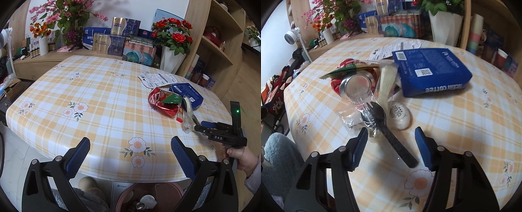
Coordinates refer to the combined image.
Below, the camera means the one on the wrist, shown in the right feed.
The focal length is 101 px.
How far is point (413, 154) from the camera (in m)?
0.121
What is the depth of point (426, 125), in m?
0.144
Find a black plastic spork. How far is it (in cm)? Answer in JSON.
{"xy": [390, 135], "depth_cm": 11.6}
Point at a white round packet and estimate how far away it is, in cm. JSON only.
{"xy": [399, 115], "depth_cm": 14.4}
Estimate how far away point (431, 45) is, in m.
0.338
